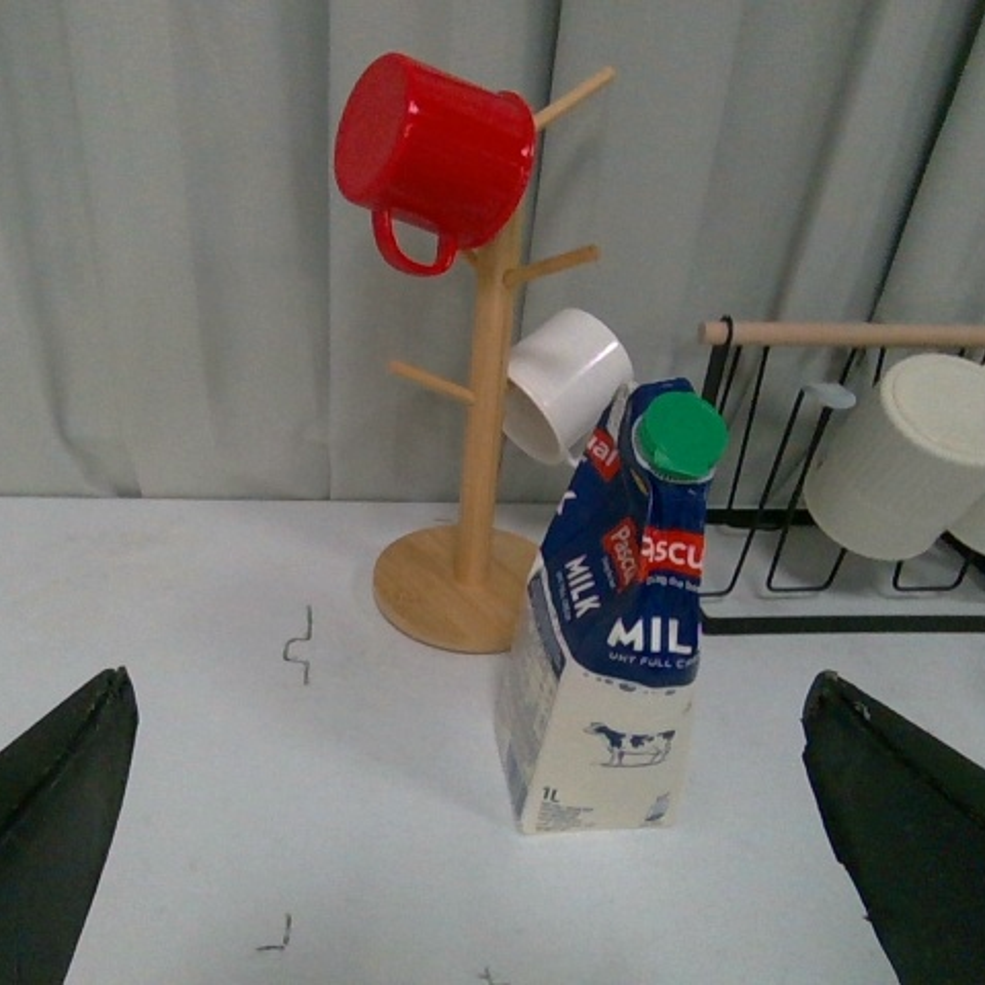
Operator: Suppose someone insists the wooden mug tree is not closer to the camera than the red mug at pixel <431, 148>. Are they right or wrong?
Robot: right
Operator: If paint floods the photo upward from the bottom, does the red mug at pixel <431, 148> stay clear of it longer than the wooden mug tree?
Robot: yes
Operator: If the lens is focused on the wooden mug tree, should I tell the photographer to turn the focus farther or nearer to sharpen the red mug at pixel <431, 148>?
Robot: nearer
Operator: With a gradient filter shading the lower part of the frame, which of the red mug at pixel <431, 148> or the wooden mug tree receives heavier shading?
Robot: the wooden mug tree
